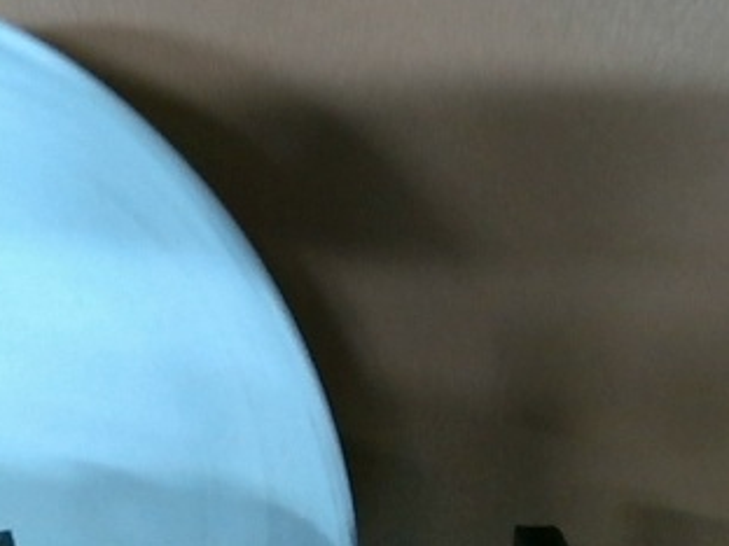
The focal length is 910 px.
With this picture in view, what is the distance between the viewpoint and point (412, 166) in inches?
6.39

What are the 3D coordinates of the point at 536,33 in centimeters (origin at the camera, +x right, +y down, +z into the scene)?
(2.9, -4.0, 15.2)

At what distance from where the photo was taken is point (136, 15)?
0.562ft

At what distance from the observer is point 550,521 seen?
0.553 ft

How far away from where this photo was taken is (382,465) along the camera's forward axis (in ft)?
0.578

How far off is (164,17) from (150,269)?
4.9 centimetres

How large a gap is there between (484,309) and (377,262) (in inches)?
0.84

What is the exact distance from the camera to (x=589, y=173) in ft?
0.504

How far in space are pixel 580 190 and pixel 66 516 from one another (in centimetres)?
12.9

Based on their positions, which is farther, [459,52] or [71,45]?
[71,45]

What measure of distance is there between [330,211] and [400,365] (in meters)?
0.032

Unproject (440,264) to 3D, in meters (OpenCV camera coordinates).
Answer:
(0.014, -0.002, 0.164)

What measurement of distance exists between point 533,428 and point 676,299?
3.4 centimetres

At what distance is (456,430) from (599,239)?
0.044 meters

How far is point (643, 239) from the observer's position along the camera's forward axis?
0.504 feet

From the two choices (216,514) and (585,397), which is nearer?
(585,397)

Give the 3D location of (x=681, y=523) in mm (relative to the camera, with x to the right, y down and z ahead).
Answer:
(55, 44, 162)

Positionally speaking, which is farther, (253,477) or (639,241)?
(253,477)

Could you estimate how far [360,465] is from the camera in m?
0.178

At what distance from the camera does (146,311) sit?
18.0cm

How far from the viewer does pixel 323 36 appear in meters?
0.162
